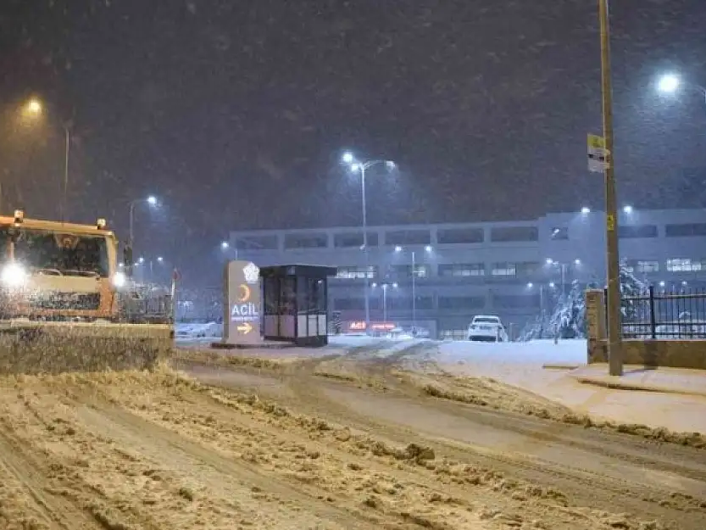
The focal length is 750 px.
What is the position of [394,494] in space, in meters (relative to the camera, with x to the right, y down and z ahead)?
(0.35, 1.94, 6.34)

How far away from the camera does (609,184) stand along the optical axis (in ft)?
52.7

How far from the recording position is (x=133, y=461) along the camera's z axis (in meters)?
7.31

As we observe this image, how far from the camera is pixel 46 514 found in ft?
18.2

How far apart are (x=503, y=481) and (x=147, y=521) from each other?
3285 millimetres

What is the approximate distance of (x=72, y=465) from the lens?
23.3 feet

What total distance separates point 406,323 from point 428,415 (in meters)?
61.3

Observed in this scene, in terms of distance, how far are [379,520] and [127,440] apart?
3916 millimetres

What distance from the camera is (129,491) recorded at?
617cm

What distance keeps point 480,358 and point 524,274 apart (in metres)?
56.7

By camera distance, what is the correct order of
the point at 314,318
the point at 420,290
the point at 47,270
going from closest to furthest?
the point at 47,270 → the point at 314,318 → the point at 420,290

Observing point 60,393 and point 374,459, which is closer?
point 374,459

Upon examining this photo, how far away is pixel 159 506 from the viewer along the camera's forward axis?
575cm

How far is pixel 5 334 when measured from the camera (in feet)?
45.5

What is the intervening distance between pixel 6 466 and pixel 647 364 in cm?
1438

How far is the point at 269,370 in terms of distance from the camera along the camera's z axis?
1864 cm

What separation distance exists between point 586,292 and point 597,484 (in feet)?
40.5

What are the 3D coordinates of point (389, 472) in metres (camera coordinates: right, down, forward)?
(0.35, 1.98, 7.17)

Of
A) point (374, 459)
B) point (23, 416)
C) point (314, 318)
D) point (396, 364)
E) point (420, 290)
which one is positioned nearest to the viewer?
point (374, 459)

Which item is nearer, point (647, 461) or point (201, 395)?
point (647, 461)

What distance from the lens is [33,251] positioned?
15.4 m

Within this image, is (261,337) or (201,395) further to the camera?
(261,337)

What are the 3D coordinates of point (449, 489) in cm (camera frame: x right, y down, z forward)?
(84, 197, 660)
